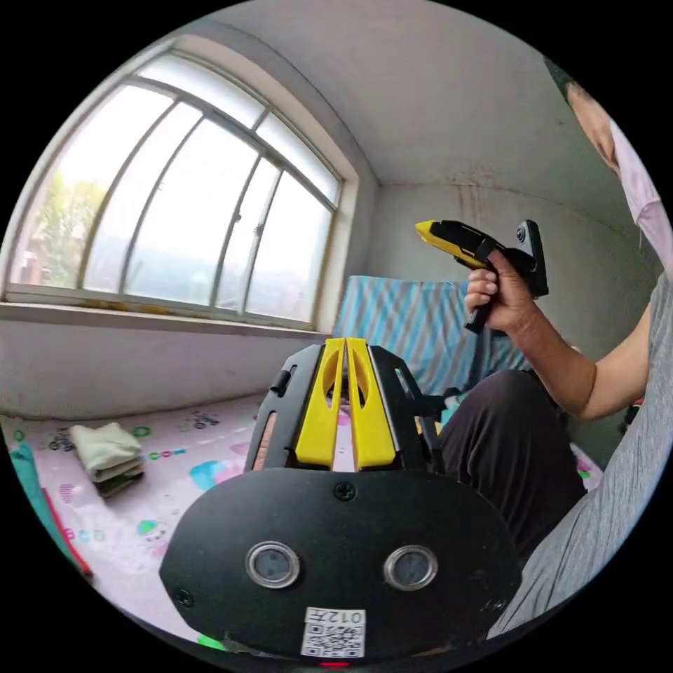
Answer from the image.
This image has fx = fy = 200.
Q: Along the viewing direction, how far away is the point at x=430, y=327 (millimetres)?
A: 1403 millimetres
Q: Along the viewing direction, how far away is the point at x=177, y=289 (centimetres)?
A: 87.1 centimetres
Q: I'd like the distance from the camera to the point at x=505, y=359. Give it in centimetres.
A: 118.8 centimetres
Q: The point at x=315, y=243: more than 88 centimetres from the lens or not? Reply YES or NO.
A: YES
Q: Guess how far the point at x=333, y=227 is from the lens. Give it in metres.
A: 1.991 metres
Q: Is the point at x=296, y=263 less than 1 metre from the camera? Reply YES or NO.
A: NO
